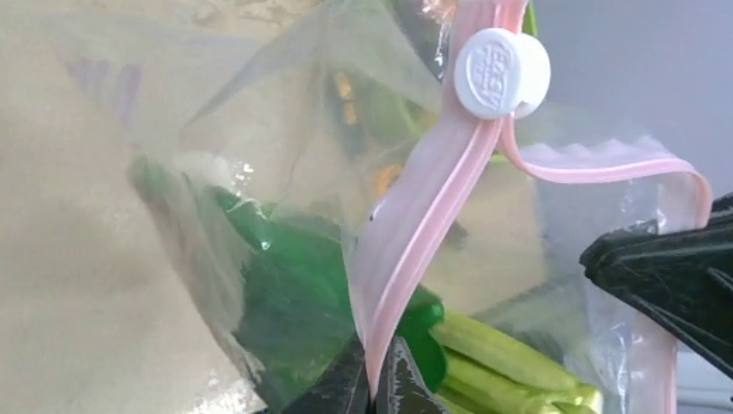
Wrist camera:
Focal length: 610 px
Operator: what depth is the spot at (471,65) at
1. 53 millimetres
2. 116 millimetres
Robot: 2. 116 millimetres
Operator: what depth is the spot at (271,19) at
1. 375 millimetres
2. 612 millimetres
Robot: 2. 612 millimetres
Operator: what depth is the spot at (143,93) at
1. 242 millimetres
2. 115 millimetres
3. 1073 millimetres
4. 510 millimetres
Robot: 4. 510 millimetres
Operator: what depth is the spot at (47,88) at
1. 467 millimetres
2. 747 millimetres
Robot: 1. 467 millimetres
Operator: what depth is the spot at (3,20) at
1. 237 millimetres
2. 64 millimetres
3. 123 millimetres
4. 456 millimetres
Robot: 4. 456 millimetres
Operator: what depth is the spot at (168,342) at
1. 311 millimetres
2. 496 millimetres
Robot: 2. 496 millimetres
